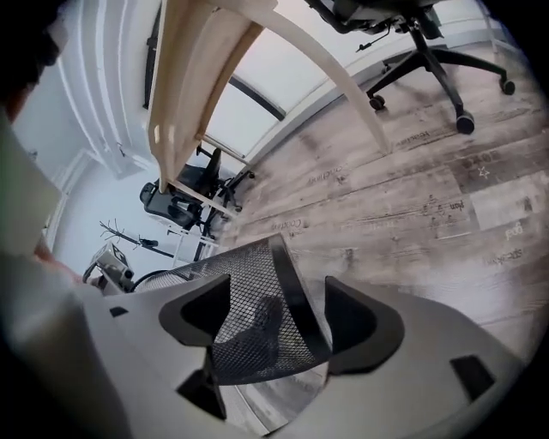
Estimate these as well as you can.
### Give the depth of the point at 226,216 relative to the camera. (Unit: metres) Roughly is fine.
Approximately 1.48 m.

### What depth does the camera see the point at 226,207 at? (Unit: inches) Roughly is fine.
The camera is 56 in from the point at 226,207.

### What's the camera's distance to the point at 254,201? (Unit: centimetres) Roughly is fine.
About 105 cm from the camera.

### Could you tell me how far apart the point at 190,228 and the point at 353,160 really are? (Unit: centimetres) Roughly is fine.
The distance is about 198 cm.

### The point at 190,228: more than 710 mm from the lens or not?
Yes.

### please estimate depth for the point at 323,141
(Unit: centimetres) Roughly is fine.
About 62 cm.

